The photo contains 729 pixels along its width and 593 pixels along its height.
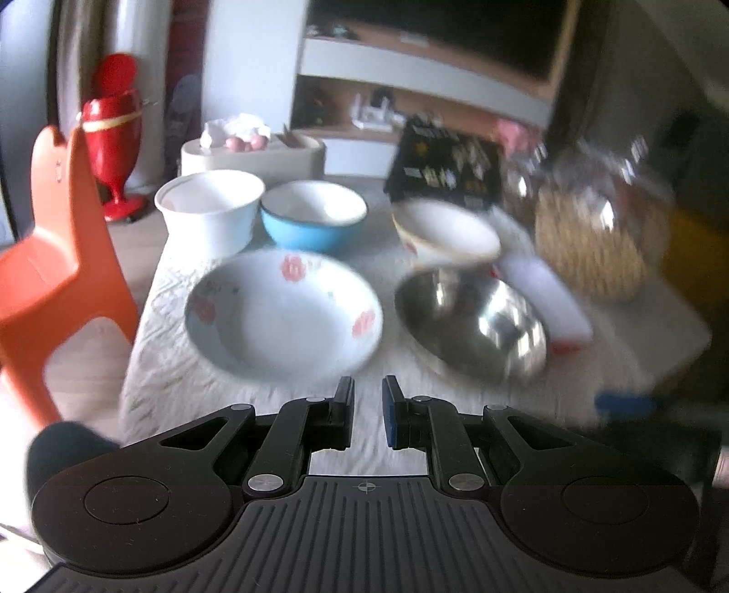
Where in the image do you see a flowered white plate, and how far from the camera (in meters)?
(282, 314), 0.344 meters

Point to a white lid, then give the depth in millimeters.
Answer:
(546, 297), 470 millimeters

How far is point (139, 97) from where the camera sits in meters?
0.94

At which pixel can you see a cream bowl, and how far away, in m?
(444, 235), 0.497 m

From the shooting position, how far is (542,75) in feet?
5.63

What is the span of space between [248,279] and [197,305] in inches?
2.86

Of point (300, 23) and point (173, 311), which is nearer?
point (173, 311)

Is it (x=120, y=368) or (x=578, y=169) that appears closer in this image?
(x=578, y=169)

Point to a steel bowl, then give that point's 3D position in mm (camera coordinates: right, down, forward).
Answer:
[474, 327], at (124, 30, 377)

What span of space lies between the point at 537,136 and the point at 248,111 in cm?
187.5

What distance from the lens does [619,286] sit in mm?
447

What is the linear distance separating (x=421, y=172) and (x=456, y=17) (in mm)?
1648

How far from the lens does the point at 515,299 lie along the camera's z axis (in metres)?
0.36

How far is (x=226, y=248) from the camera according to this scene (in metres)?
0.39

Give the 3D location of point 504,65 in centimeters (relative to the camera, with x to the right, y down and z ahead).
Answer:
(87.3, -148.7, 164.8)

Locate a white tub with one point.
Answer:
(208, 206)

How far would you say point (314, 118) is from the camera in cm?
164.3

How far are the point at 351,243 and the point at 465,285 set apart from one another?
19.0 centimetres

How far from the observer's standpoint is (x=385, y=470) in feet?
0.79

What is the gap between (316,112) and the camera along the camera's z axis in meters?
1.63

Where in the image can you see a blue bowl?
[314, 217]

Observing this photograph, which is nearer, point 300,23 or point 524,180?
point 524,180

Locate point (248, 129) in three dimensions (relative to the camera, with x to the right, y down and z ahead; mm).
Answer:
(-191, -276, 476)
